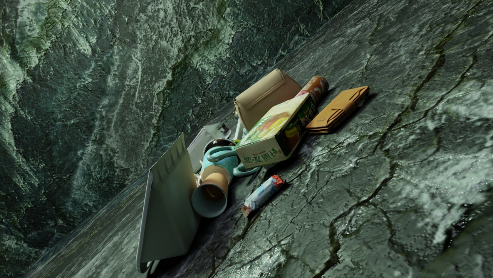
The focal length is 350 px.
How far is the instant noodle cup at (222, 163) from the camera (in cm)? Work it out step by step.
Edges: (229, 139), (229, 183)
True span ≈ 11.7 cm
Span in the image = 183 − 139 = 44 px
Distance from the camera = focal length × true span / span in the image = 350 × 11.7 / 44 = 93.1 cm
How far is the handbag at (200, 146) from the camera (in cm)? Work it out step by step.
Edges: (230, 129), (193, 170)
True span ≈ 19.2 cm
Span in the image = √((230 − 193)² + (170 − 129)²) = 55 px
Distance from the camera = focal length × true span / span in the image = 350 × 19.2 / 55 = 122.2 cm
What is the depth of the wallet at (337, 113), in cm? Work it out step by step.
Edges: (311, 133), (367, 85)
True span ≈ 15.9 cm
Span in the image = √((367 − 311)² + (133 − 85)²) = 74 px
Distance from the camera = focal length × true span / span in the image = 350 × 15.9 / 74 = 75.2 cm
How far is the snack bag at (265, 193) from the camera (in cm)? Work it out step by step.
Edges: (242, 212), (280, 177)
True span ≈ 9.7 cm
Span in the image = √((280 − 242)² + (212 − 177)²) = 52 px
Distance from the camera = focal length × true span / span in the image = 350 × 9.7 / 52 = 65.3 cm
